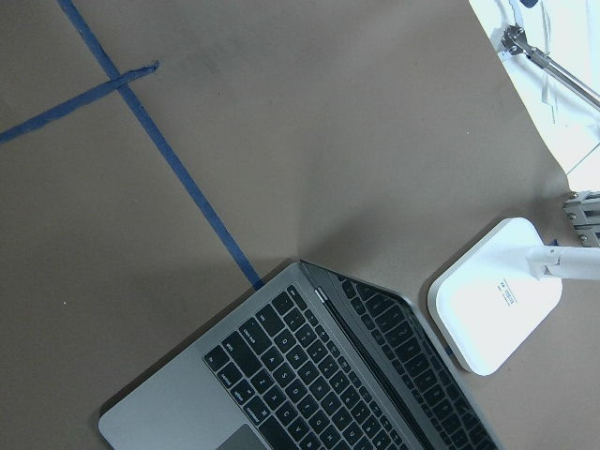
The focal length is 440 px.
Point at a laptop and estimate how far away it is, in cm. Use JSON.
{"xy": [325, 361], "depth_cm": 41.3}
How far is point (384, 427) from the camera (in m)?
0.432
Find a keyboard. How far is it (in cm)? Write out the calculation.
Pixel: (279, 366)
Opposite edges: (260, 433), (352, 365)
Size in the image = sqrt((352 - 260)^2 + (433 - 365)^2) = 114 px
Actual size ≈ 10.5 cm
Distance from the camera = focal length * actual size / size in the image = 440 * 10.5 / 114 = 40.5 cm
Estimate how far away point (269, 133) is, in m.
0.416
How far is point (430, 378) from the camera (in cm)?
45.2
